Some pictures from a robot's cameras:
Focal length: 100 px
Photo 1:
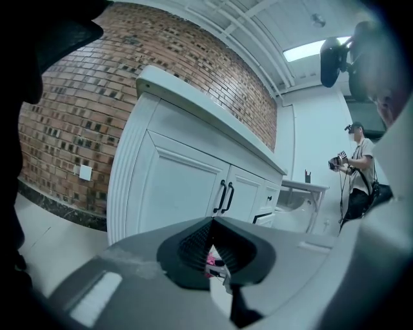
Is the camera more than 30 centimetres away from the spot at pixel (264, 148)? yes
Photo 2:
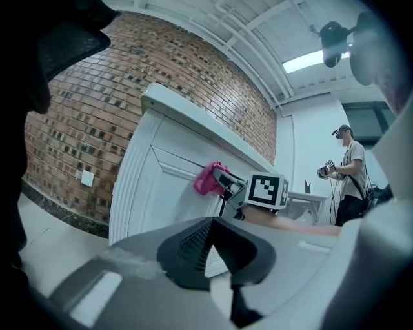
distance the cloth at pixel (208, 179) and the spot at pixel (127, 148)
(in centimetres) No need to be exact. 23
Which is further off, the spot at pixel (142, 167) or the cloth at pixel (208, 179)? cloth at pixel (208, 179)
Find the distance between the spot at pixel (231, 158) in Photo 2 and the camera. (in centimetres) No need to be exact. 37
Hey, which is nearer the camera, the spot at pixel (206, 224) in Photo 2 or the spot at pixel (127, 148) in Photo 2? spot at pixel (206, 224) in Photo 2
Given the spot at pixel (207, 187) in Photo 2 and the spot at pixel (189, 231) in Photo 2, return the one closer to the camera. spot at pixel (189, 231) in Photo 2
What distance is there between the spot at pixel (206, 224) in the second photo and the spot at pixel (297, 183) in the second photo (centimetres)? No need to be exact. 191
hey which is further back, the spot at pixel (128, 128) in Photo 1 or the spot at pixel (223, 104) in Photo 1 spot at pixel (223, 104) in Photo 1
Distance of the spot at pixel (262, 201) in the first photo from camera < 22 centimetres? no
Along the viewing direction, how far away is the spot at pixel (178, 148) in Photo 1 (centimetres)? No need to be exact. 25
